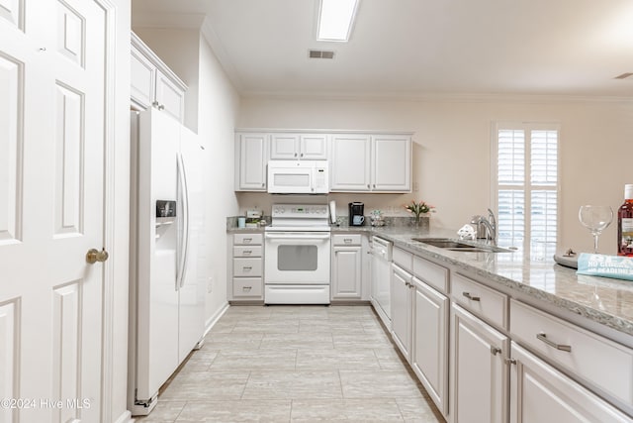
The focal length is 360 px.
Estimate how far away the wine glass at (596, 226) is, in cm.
146.7
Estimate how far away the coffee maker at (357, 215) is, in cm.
475.0
